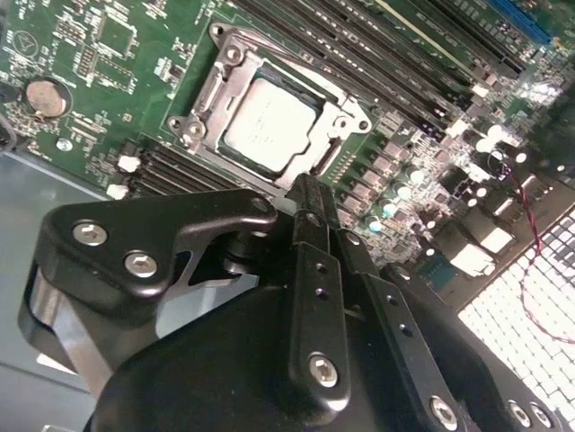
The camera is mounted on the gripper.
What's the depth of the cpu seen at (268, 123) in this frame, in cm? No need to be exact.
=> 20
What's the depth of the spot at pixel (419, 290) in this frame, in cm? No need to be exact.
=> 11
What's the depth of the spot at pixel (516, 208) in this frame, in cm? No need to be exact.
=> 22
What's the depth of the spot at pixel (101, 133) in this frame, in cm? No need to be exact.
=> 21
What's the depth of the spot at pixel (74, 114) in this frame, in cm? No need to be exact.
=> 21
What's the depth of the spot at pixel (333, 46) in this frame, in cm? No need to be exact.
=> 19
